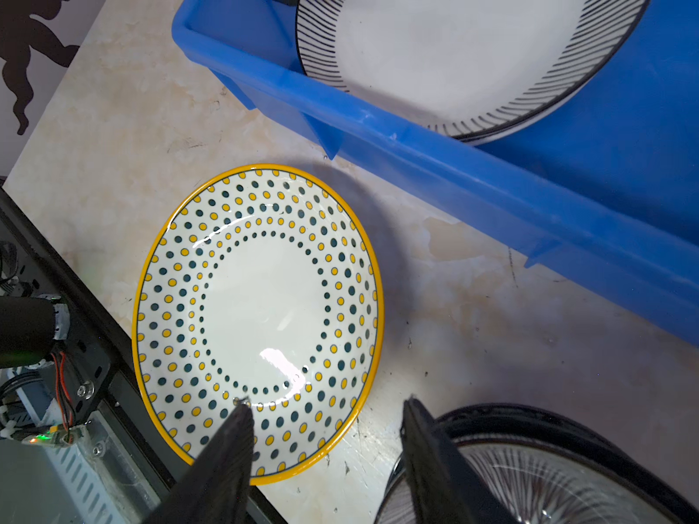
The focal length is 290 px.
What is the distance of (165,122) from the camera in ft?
1.00

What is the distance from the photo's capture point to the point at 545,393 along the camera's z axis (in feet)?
0.61

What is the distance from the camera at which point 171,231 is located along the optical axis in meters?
0.23

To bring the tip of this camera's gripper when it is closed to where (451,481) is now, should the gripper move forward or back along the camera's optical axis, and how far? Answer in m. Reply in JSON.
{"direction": "back", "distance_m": 0.031}

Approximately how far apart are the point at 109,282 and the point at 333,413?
0.876ft

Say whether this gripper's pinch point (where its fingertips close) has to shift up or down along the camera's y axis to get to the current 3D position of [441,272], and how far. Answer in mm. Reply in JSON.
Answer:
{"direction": "up", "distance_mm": 40}

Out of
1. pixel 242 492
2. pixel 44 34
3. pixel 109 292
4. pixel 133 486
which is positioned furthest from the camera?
pixel 44 34

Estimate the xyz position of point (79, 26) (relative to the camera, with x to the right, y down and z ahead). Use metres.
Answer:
(-0.418, -0.341, 0.404)

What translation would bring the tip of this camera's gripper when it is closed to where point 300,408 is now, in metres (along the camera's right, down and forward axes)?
(-0.027, 0.050, 0.114)

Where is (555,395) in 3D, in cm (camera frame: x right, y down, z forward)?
(11.8, 7.2, 18.4)

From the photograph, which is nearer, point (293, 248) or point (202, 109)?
point (293, 248)

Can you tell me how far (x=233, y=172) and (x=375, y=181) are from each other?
0.11 metres

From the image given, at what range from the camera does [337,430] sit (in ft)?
0.58

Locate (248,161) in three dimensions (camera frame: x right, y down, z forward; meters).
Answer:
(-0.096, -0.089, 0.266)

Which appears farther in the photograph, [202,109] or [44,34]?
[44,34]

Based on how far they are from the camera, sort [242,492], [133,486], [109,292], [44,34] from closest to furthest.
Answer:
[242,492] → [133,486] → [109,292] → [44,34]

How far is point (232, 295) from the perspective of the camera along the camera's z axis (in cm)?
24.3

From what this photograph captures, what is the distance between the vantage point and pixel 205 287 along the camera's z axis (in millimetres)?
248

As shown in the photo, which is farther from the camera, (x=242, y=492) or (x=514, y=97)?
(x=514, y=97)

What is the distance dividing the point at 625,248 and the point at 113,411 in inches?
14.60

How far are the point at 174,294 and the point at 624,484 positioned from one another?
27.9 cm

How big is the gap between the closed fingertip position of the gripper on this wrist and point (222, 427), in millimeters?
31

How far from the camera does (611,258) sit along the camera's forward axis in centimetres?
10.5

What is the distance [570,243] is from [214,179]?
22.7cm

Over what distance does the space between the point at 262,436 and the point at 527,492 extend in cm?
15.6

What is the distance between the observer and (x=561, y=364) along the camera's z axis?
0.18 m

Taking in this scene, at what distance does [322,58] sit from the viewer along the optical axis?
0.20m
